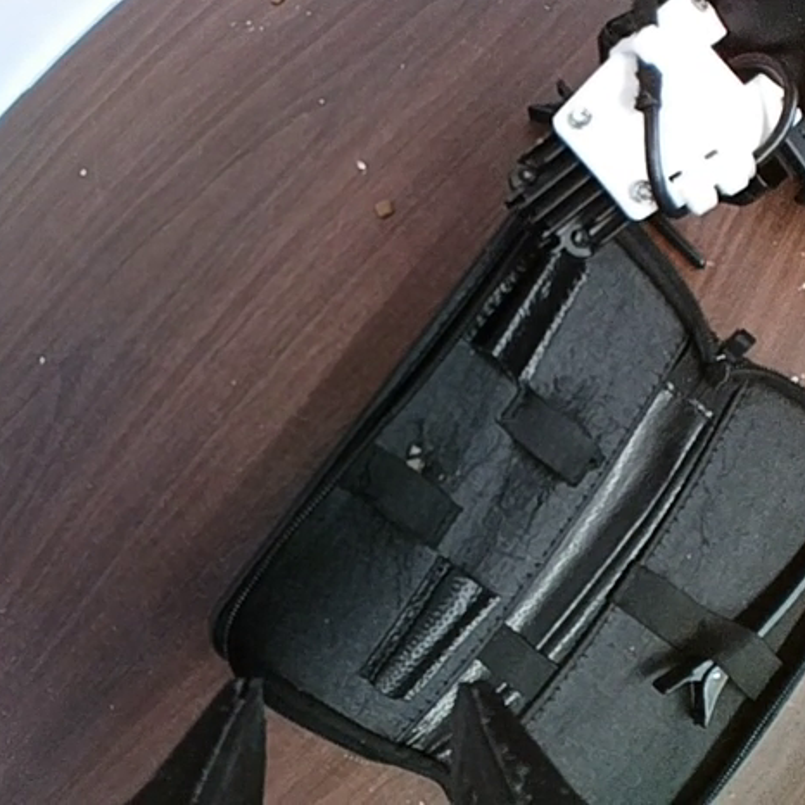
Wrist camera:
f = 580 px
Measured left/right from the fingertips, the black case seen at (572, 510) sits 8 centimetres right.
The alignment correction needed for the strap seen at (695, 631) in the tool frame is 13 centimetres right and 7 centimetres down.
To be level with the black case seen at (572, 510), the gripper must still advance 11 centimetres.
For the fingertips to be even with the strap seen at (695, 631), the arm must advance 7 centimetres.
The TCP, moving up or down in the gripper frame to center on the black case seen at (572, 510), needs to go 3 centimetres down.
